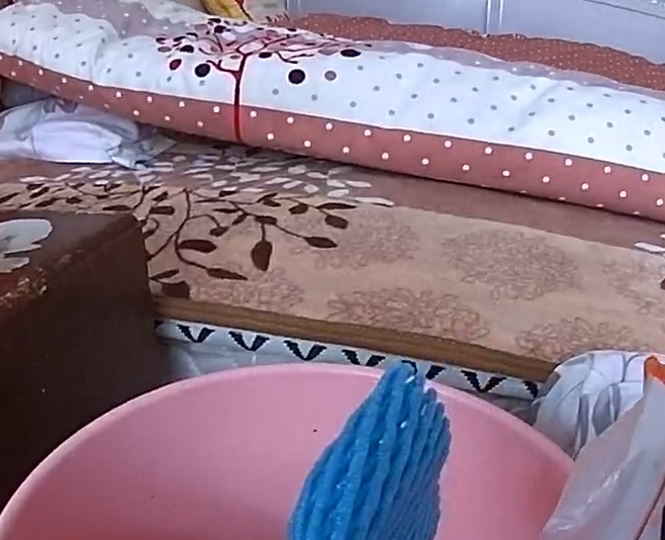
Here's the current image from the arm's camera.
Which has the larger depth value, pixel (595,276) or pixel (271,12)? pixel (271,12)
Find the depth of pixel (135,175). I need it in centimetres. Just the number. 62.3
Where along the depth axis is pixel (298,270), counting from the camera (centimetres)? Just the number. 44.8
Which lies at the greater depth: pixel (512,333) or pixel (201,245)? pixel (201,245)
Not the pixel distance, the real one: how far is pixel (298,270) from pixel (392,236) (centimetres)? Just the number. 8.6
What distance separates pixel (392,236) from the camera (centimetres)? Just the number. 48.8
